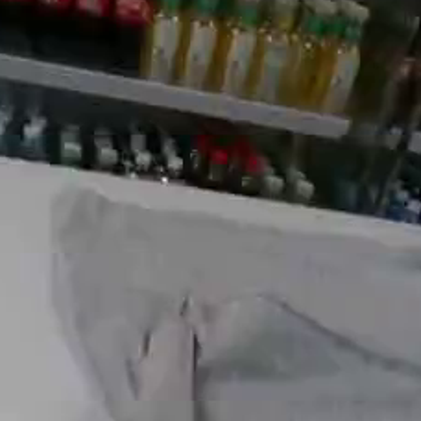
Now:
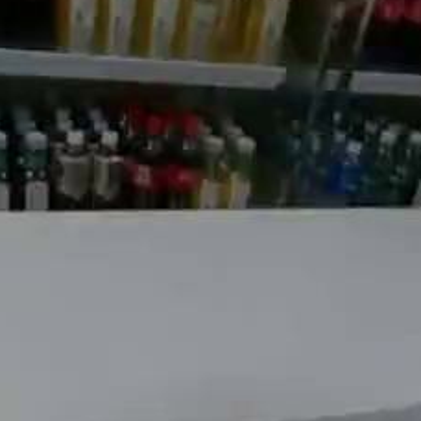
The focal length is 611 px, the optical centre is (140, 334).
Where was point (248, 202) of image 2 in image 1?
hidden
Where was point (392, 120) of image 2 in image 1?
out of view
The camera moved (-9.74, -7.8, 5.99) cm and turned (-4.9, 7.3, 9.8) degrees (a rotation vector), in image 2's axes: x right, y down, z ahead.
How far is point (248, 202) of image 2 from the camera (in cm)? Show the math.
Match in image 1: hidden, so can't triangulate
Depth by eye ≈ 133.5 cm
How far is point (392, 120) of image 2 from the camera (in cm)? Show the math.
Match in image 1: out of view, so can't triangulate
Depth by eye ≈ 144.0 cm
